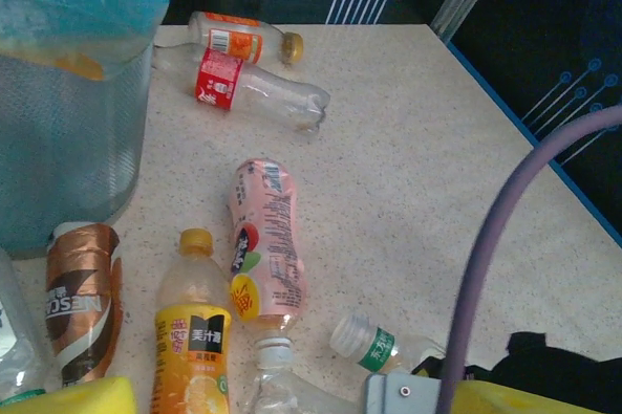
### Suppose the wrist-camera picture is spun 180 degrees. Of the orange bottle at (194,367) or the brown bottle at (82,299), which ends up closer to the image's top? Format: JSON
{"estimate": "the orange bottle"}

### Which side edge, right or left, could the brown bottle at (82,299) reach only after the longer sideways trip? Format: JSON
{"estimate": "right"}

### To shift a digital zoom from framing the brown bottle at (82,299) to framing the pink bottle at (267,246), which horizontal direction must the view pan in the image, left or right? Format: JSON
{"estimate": "right"}

